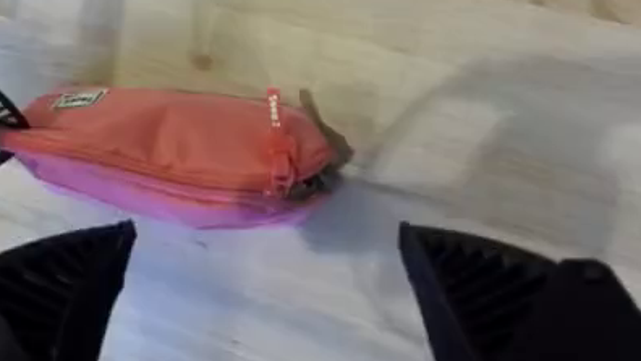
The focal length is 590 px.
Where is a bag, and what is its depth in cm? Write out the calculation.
Pixel: (167, 143)
Edges: (15, 155), (346, 160)
Span in the image = √((346 − 15)² + (160 − 155)²) = 331 px
Actual span ≈ 21.1 cm
Depth = focal length × actual span ÷ span in the image = 590 × 21.1 ÷ 331 = 37.6 cm
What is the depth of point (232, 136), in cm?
34.3
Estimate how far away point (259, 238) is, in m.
0.419
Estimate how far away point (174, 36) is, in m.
0.419
